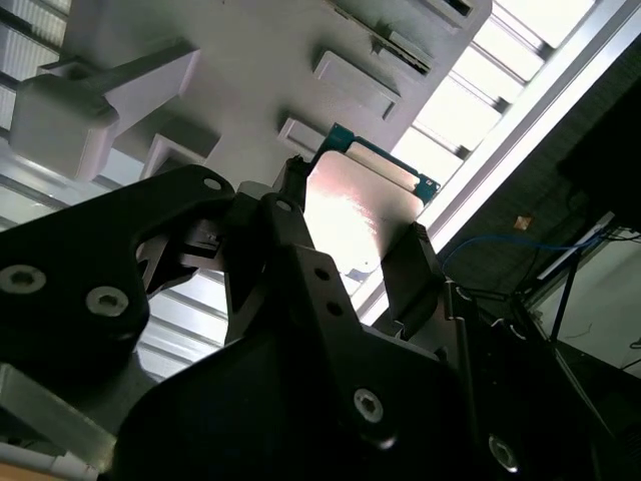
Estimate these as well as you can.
estimated 3D distance, the spot at x=236, y=57 to the spot at x=401, y=146	5.0 inches.
dist the spot at x=178, y=172 to the spot at x=509, y=156	10.2 inches.
depth difference (the spot at x=236, y=57 farther than the spot at x=107, y=198)	6.4 inches.
depth at the spot at x=119, y=185	12.0 inches.
closest to lens, the spot at x=401, y=146 or the spot at x=56, y=235	The spot at x=56, y=235.
the spot at x=509, y=156 z distance from camera	11.4 inches.
